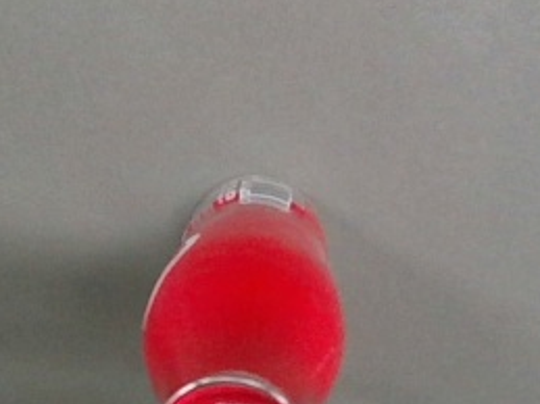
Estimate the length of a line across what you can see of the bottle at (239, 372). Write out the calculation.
Actual size ≈ 4.3 cm
Edge pixels: (149, 372), (338, 372)
Size in the image = 338 - 149 = 189 px
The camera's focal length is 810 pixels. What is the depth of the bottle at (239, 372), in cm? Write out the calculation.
Depth = focal length * actual size / size in the image = 810 * 4.3 / 189 = 18.4 cm
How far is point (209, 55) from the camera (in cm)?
29.2
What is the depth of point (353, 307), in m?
0.308
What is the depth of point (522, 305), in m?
0.310
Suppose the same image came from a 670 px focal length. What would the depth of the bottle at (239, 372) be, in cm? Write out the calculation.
Depth = focal length * actual size / size in the image = 670 * 4.3 / 189 = 15.2 cm
